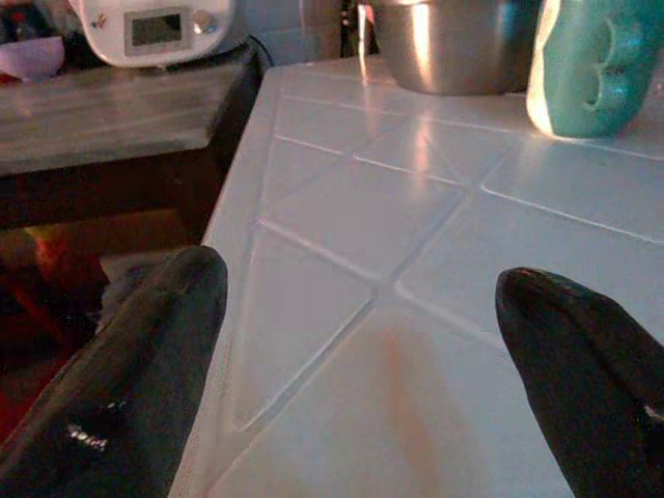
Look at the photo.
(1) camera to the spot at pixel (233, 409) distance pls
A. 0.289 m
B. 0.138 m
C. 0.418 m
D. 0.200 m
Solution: B.
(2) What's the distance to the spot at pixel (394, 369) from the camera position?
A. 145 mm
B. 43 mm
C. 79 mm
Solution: A.
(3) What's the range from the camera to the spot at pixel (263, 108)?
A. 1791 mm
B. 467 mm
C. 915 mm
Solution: B.
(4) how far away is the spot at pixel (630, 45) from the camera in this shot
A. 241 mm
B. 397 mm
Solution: A.
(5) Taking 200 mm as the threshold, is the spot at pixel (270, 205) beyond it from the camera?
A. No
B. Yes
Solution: B.
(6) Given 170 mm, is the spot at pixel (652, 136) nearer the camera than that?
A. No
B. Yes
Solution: A.
